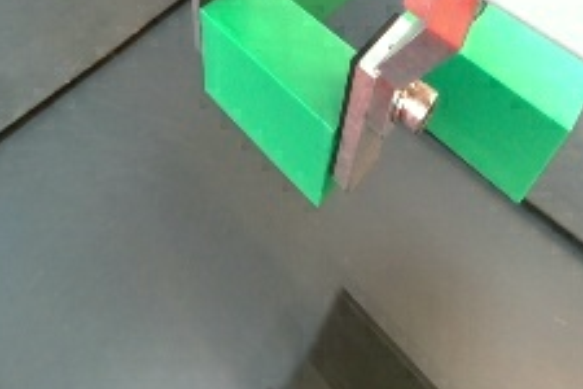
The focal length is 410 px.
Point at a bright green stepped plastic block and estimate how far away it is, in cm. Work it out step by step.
Position in the image: (273, 60)
Edges: (204, 19), (349, 45)
Size in pixels = sqrt((349 - 204)^2 + (45 - 19)^2) = 147 px
True size ≈ 5.4 cm
Depth = focal length * true size / size in pixels = 410 * 5.4 / 147 = 15.1 cm
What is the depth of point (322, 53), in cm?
14.4
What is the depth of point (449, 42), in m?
0.096
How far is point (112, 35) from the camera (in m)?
0.379
